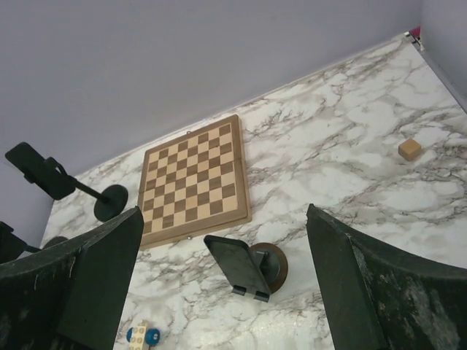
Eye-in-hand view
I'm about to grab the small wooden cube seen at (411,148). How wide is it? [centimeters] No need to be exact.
Approx. 4 cm.
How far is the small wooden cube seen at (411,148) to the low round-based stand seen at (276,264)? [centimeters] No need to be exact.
Approx. 31 cm.
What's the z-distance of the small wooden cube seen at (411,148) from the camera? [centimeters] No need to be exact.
Approx. 48 cm.
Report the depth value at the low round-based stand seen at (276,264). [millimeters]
Approx. 503 mm.
